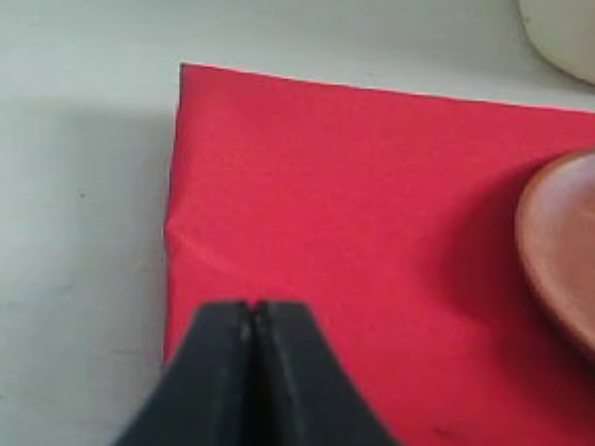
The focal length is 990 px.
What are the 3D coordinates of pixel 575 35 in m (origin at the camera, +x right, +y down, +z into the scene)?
(0.133, -0.090, 0.477)

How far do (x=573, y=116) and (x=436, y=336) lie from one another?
0.463 feet

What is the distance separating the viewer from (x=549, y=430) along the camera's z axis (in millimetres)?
326

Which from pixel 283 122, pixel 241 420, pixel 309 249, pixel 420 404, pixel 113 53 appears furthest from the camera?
pixel 113 53

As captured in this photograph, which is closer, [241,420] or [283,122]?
[241,420]

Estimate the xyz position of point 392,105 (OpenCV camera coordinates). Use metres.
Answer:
(0.041, -0.050, 0.425)

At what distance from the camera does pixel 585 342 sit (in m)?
0.333

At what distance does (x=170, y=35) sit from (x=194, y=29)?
13 millimetres

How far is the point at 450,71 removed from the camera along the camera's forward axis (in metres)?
0.486

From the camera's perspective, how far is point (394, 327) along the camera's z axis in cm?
34.7

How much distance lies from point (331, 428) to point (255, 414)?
0.51 inches

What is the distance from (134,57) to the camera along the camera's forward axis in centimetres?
46.4

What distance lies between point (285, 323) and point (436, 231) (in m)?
0.277

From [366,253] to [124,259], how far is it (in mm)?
89

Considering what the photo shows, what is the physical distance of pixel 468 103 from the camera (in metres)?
0.432

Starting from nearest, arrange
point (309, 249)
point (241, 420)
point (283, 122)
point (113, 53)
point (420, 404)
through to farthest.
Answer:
1. point (241, 420)
2. point (420, 404)
3. point (309, 249)
4. point (283, 122)
5. point (113, 53)

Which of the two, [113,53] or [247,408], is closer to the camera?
[247,408]

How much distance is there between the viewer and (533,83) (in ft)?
1.590

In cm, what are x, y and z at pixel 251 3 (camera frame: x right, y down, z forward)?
(-2.4, -11.6, 51.5)

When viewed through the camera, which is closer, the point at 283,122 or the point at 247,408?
the point at 247,408

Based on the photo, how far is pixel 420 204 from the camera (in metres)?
0.389

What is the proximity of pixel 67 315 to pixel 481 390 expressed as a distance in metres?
0.140

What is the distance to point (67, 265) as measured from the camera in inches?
14.17
